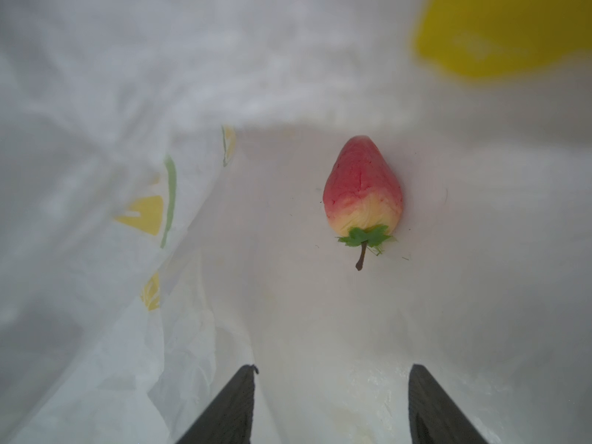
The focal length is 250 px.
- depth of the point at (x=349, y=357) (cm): 17.8
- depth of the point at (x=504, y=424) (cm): 10.7
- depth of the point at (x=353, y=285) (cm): 18.7
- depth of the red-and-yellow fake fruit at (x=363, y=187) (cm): 15.4
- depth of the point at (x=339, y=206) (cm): 16.1
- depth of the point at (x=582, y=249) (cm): 9.8
